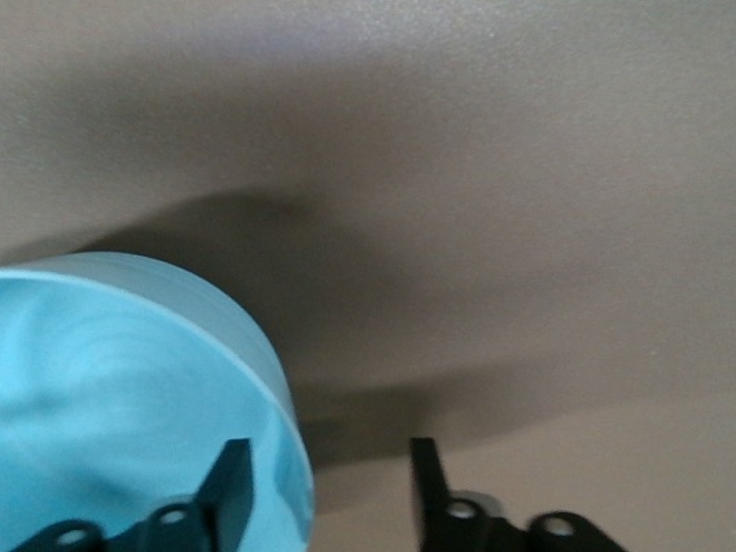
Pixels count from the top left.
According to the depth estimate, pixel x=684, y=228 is 153mm from the camera.
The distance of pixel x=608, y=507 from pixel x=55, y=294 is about 199mm.
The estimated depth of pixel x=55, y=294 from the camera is 153mm.
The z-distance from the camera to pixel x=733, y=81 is 138mm.
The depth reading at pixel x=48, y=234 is 148mm.
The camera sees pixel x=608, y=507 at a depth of 192mm.
